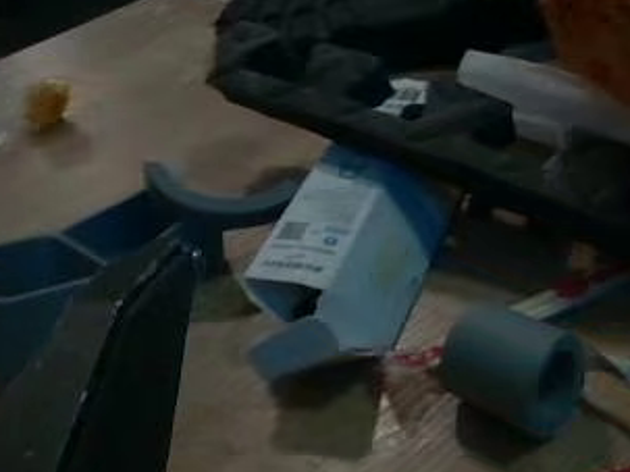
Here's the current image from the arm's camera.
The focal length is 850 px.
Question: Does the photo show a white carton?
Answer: Yes

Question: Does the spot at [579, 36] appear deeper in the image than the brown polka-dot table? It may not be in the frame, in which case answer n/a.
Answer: n/a

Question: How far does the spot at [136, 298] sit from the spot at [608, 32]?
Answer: About 231 mm

